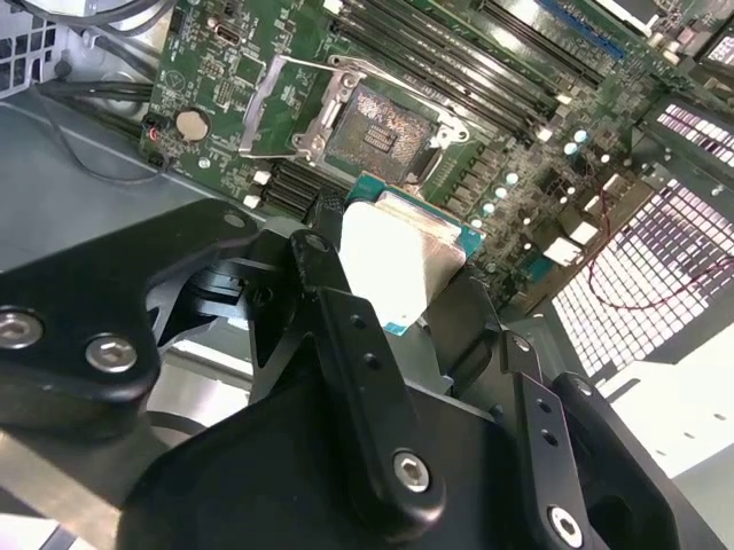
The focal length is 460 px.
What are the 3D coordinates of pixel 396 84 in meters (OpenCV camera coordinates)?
(0.020, -0.118, 0.282)

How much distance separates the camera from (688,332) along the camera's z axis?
8.90 inches

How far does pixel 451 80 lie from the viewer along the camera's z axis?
0.922ft

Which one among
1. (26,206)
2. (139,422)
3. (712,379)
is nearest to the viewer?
(139,422)

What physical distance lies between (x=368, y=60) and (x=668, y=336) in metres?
0.230

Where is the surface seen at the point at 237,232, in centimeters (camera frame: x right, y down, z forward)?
(-2.8, -0.9, 10.0)

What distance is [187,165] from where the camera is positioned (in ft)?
1.049

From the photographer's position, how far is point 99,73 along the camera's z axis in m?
0.301

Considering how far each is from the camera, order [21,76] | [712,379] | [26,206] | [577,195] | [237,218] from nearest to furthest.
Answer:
[237,218], [26,206], [21,76], [577,195], [712,379]

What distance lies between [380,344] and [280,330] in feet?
0.102

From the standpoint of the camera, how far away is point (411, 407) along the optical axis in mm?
72

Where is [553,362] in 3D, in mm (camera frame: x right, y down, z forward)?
(123, 59, 295)

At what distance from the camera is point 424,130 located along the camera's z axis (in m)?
0.298

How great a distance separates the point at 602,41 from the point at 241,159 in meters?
0.236

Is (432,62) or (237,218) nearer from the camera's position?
(237,218)

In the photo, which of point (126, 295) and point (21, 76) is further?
point (21, 76)

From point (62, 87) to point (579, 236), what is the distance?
35.7 centimetres

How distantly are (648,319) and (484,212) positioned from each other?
12.9 centimetres

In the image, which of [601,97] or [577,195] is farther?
[577,195]

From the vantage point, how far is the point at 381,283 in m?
0.150

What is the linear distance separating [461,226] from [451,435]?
76mm

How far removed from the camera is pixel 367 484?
5.9 cm

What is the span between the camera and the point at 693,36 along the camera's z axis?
0.265 meters
